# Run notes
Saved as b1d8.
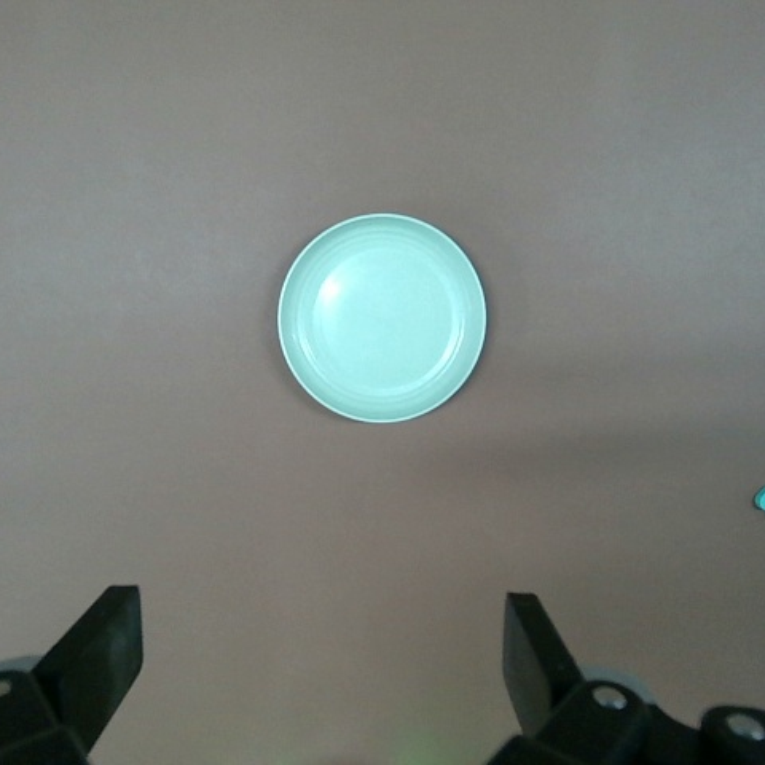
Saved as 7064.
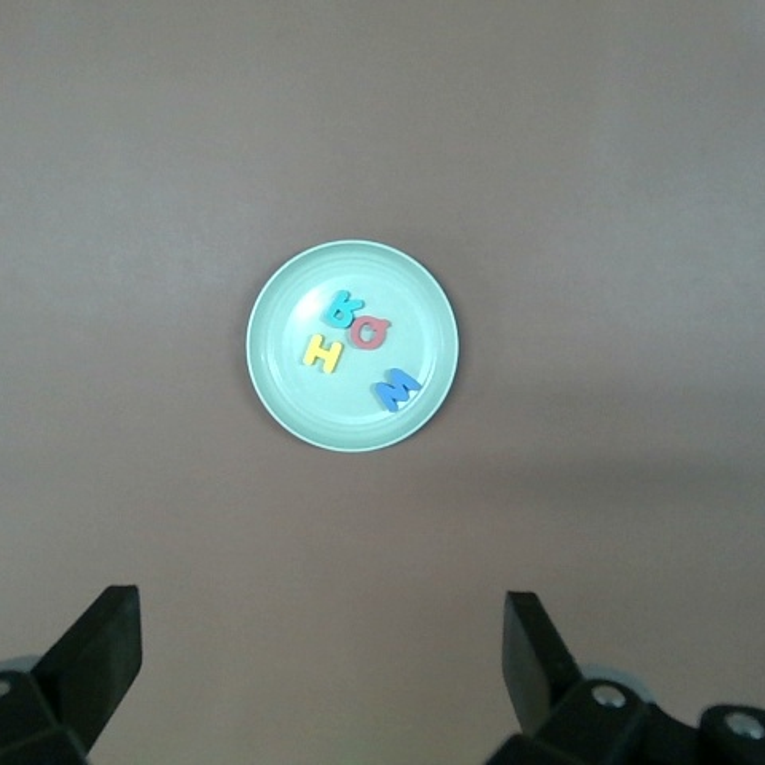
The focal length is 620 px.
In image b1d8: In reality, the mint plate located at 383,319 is 201 mm wide.
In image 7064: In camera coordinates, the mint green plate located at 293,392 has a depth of 605 mm.
